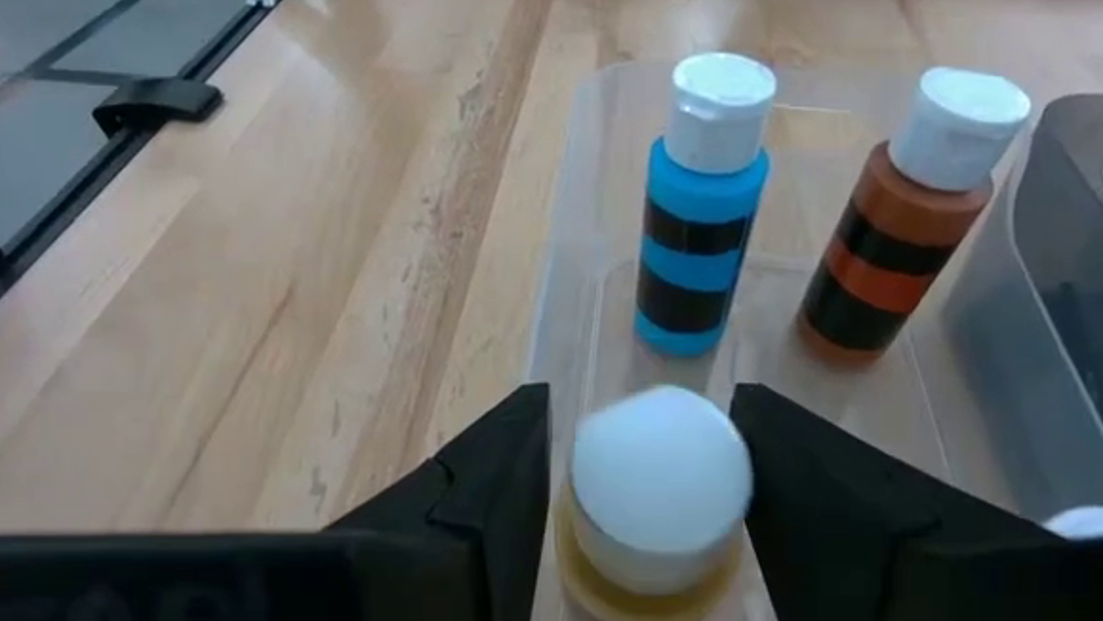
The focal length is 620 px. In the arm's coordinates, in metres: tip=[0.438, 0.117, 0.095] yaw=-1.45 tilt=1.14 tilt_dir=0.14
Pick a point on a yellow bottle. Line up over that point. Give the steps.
Yellow bottle: pixel (656, 498)
Spot straight below the gripper: (623, 600)
Error right in the image: about 0.001 m
Error up in the image: about -0.022 m (measured in the arm's xy plane; from this camera angle, the point appears above the landing spot)
Image right, in the arm's axes = (cos(yaw), sin(yaw)) = (cos(-1.45), sin(-1.45)) = (0.121, -0.993)
Image up, in the arm's axes = (-sin(yaw), cos(yaw)) = (0.993, 0.121)
Move = error right * image right + error up * image up = 0.001 * (0.121, -0.993) + (-0.022) * (0.993, 0.121) = (-0.022, -0.004) m
New position = tip + move = (0.438, 0.117) + (-0.022, -0.004) = (0.416, 0.113) m
Length of the move = sqrt((-0.022)^2 + (-0.004)^2) = 0.022 m
Lined up before moving (within 0.02 m)? 0.022 >= 0.02, so no
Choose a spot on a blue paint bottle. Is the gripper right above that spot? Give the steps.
Blue paint bottle: pixel (700, 202)
Spot straight below the gripper: (623, 600)
Error right in the image: about 0.024 m
Error up in the image: about 0.079 m
Image right, in the arm's axes = (cos(yaw), sin(yaw)) = (cos(-1.45), sin(-1.45)) = (0.121, -0.993)
Image up, in the arm's axes = (-sin(yaw), cos(yaw)) = (0.993, 0.121)
Move = error right * image right + error up * image up = 0.024 * (0.121, -0.993) + 0.079 * (0.993, 0.121) = (0.081, -0.014) m
New position = tip + move = (0.438, 0.117) + (0.081, -0.014) = (0.519, 0.103) m
Length of the move = sqrt(0.081^2 + (-0.014)^2) = 0.082 m
Lined up (within 0.02 m)? 0.082 >= 0.02, so no
